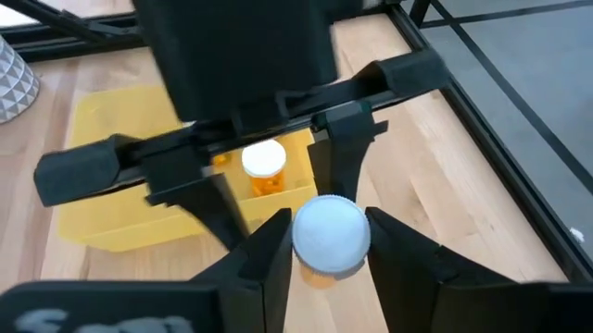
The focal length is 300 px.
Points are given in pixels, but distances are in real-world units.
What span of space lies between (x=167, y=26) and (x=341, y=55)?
0.458m

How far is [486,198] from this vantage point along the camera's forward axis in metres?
0.361

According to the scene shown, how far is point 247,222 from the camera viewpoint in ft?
1.103

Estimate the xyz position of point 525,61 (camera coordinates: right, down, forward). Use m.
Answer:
(1.378, -0.645, 1.793)

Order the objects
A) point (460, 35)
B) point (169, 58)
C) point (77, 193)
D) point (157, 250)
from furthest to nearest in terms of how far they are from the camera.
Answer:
point (460, 35) > point (157, 250) > point (77, 193) > point (169, 58)

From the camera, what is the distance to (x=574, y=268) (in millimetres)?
305

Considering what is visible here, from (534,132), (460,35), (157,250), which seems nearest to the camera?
(157,250)

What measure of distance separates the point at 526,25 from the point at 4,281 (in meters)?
2.703

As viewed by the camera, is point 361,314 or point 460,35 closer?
point 361,314

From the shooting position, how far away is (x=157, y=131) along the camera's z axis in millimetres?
405

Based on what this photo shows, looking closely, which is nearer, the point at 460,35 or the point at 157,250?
the point at 157,250

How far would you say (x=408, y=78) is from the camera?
13.3 cm

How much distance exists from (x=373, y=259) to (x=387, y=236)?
0.047ft

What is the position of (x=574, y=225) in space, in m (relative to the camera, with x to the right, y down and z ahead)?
(1.161, 0.241, 1.243)

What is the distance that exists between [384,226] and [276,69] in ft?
0.177

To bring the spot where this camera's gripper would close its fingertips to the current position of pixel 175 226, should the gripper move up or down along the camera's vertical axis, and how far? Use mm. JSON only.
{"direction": "down", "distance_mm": 38}

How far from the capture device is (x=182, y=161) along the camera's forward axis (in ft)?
0.420

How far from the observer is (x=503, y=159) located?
37.1 centimetres

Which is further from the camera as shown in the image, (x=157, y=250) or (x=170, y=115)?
(x=170, y=115)

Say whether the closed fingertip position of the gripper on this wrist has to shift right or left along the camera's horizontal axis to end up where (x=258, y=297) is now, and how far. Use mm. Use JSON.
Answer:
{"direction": "left", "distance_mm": 18}

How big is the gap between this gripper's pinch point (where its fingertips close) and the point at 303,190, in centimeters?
18.4

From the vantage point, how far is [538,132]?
1.505 m

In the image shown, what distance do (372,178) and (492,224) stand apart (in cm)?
14.4

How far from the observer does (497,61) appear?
1.783m

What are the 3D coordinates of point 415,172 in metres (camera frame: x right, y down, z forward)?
(0.149, 0.006, 0.378)

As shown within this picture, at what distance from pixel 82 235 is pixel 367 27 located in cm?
51.8

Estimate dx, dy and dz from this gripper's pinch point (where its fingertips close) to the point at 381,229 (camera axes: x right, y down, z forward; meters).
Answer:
(0.013, -0.001, -0.023)
